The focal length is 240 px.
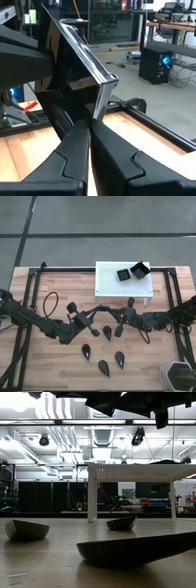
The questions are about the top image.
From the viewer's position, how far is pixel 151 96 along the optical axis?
320.1 cm

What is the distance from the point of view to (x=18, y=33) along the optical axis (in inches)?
5.57

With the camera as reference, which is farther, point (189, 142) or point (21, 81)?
point (189, 142)

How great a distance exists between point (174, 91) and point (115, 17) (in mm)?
2455

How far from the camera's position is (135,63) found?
471.1 centimetres

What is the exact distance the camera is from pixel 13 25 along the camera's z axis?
0.744 ft

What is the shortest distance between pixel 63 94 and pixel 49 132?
0.484 meters

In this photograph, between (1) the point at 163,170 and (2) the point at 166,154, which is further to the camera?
(2) the point at 166,154

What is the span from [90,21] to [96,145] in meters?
4.973

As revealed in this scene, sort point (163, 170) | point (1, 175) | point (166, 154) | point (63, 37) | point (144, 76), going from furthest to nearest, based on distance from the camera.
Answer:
point (144, 76) → point (166, 154) → point (1, 175) → point (63, 37) → point (163, 170)

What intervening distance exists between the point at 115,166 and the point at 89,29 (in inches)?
202.99

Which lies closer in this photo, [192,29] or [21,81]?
[21,81]

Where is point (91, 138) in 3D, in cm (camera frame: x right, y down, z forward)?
(-0.3, 1.5, 9.0)

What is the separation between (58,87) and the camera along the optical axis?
130mm

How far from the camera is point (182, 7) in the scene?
398.8 cm

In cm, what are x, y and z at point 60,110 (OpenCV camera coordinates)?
(-2.0, 0.7, 13.0)

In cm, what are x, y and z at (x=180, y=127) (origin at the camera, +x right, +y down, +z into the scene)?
(79.7, 29.0, 246.4)

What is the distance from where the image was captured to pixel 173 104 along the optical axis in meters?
2.980

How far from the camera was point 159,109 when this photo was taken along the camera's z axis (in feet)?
9.271

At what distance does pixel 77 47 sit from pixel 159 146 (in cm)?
49.1

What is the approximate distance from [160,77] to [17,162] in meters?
3.339

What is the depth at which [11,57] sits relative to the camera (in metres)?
0.126

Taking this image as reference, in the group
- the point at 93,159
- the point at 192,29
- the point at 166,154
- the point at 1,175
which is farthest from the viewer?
the point at 192,29
